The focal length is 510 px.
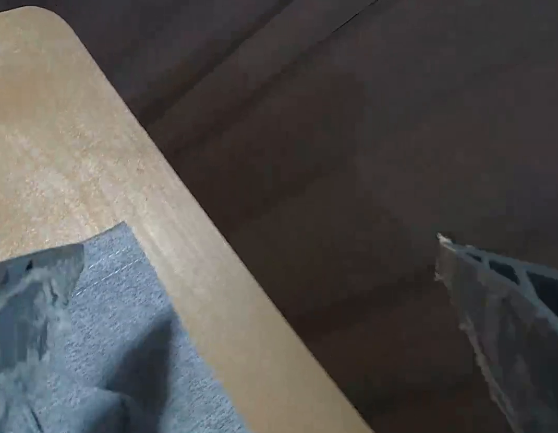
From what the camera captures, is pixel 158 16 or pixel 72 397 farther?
pixel 158 16

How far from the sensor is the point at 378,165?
0.821 metres

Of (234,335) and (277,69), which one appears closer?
(234,335)

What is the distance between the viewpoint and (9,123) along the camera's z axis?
0.715 ft

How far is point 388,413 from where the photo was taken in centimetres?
111.7

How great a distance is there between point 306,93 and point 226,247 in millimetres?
568

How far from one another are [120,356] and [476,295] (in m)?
0.162

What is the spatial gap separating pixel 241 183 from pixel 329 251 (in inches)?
8.13

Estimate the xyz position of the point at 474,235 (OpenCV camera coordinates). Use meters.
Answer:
(0.311, 0.036, 0.813)

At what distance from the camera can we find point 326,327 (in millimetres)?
1068

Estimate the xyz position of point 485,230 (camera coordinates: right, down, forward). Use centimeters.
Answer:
(32.3, 2.7, 80.0)

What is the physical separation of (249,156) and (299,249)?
205 mm

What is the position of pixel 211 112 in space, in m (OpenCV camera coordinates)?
(-0.122, -0.183, 0.909)

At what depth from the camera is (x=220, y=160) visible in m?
0.963

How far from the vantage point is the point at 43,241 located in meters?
0.213

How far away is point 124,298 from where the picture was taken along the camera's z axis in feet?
0.734

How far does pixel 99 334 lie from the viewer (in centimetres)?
21.2

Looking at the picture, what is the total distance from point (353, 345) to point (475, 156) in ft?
1.602

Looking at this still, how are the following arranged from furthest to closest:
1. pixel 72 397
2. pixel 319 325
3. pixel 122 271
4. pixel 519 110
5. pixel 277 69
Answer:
pixel 319 325 → pixel 277 69 → pixel 519 110 → pixel 122 271 → pixel 72 397

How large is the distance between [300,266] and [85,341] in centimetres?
82.1

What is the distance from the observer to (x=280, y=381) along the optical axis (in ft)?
0.907

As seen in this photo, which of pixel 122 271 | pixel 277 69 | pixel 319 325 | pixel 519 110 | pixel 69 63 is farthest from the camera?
pixel 319 325

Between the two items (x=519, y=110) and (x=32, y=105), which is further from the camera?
(x=519, y=110)
